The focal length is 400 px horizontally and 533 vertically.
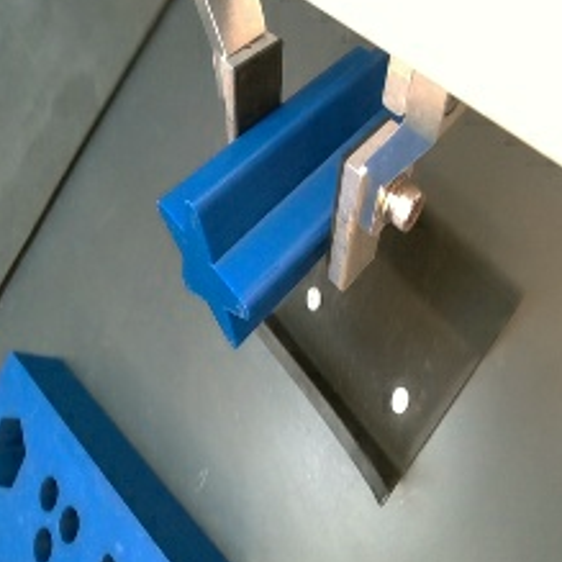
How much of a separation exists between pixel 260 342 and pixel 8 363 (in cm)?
21.1

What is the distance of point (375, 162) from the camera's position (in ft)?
0.35

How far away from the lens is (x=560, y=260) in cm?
24.0

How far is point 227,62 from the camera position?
0.13 metres

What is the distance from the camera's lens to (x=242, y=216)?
128 mm

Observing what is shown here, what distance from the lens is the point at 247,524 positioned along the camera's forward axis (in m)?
0.28

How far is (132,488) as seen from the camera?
27.7cm

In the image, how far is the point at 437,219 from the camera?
266 millimetres

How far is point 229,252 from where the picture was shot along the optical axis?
4.99 inches

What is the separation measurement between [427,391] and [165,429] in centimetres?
19.8

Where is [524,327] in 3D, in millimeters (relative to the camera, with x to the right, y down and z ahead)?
(145, 21, 240)

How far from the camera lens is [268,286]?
0.12 meters

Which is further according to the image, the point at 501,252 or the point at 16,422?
the point at 16,422

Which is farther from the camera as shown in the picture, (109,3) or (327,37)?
(109,3)

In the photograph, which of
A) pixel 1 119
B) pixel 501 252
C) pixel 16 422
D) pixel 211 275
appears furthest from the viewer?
pixel 1 119

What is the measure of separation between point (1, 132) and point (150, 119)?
0.14m

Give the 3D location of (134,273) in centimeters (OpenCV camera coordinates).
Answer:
(-13.1, -0.5, 35.6)

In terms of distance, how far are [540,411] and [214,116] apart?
29.2 cm

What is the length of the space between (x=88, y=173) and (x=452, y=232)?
1.114 feet

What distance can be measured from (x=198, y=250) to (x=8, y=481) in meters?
0.30

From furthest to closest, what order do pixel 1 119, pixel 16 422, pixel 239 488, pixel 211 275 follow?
pixel 1 119 > pixel 16 422 > pixel 239 488 > pixel 211 275

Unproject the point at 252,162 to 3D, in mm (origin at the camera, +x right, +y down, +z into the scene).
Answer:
(-9, -28, 127)
